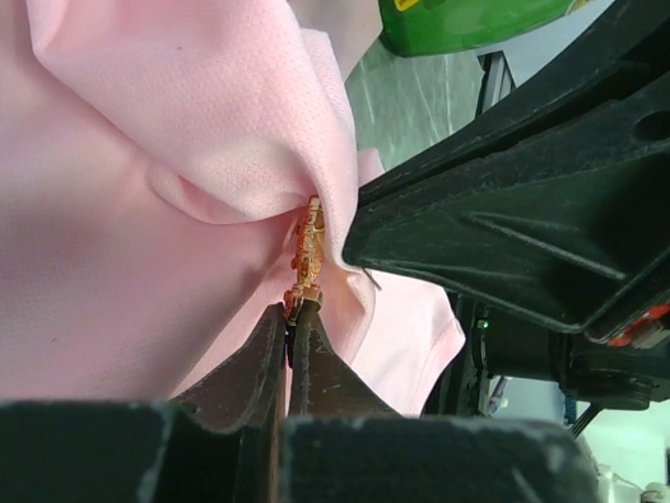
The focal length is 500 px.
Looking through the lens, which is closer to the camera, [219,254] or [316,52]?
[316,52]

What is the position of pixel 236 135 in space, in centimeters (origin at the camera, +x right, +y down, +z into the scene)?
(-2.6, -3.0, 12.9)

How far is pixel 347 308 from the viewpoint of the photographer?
156 millimetres

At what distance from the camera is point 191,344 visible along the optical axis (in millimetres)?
177

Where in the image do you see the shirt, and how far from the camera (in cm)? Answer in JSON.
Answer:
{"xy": [167, 141], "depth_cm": 13.8}

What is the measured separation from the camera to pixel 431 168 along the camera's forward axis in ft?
0.438

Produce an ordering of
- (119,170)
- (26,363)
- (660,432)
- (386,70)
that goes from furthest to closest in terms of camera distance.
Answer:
(660,432), (386,70), (119,170), (26,363)

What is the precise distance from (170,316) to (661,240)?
0.485 ft

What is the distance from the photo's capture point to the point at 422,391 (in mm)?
336

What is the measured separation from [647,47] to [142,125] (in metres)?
0.131

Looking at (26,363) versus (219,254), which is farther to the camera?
(219,254)

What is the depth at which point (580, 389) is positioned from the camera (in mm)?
354

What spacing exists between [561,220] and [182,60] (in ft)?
0.345

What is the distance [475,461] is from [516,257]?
0.117 m

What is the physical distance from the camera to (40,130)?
0.446 feet

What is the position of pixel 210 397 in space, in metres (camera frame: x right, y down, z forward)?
(-0.020, 0.024, 0.080)

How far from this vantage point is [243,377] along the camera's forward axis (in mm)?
90

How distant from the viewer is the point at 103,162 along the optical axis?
15.1cm
